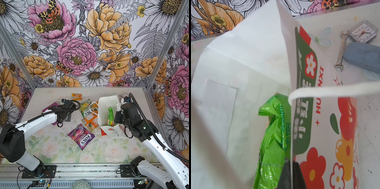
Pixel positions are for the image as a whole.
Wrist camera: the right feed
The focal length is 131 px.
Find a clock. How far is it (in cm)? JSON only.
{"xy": [363, 32], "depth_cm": 39.1}
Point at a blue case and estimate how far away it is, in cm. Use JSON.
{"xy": [376, 58], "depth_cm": 34.1}
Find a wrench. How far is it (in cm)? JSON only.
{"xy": [341, 50], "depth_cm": 41.5}
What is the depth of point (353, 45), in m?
0.375
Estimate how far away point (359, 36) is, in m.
0.395
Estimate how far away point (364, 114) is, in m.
0.332
